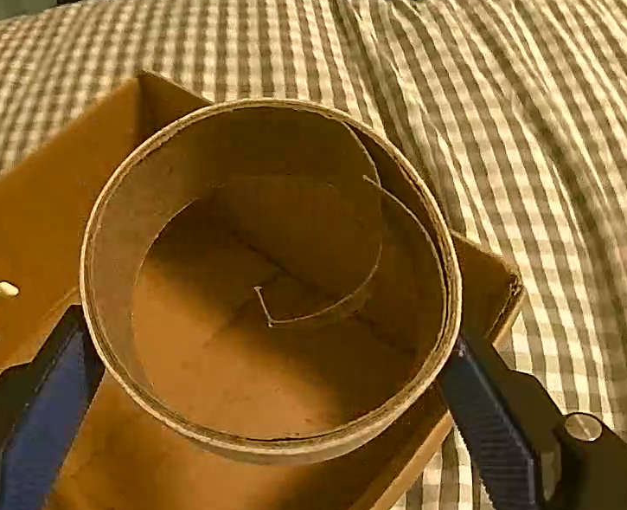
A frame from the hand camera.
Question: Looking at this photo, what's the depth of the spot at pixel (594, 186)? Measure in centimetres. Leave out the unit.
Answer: 32.9

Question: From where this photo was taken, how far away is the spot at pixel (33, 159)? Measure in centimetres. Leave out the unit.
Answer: 23.1

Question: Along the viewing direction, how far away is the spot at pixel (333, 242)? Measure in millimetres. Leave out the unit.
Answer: 259

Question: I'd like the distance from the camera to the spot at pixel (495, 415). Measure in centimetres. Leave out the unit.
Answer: 8.8

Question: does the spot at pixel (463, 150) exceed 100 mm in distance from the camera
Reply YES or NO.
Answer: YES.

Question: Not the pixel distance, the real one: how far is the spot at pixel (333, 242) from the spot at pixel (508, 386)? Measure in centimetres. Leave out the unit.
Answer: 17.2

